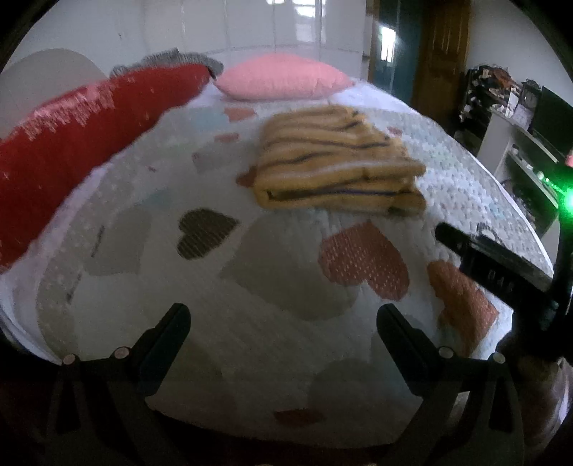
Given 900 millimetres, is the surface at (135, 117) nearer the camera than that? Yes
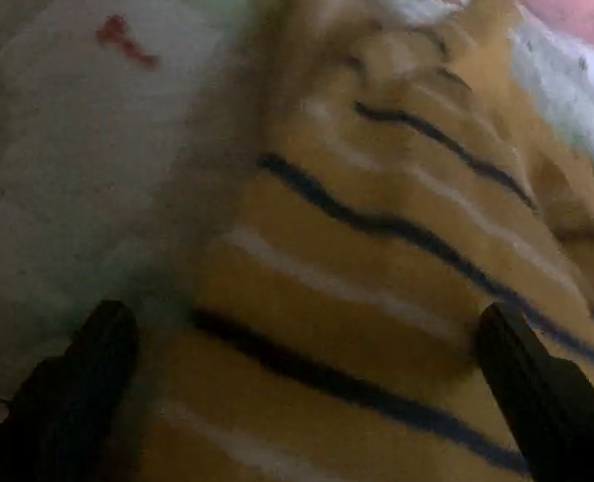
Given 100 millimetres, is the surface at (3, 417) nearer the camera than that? Yes
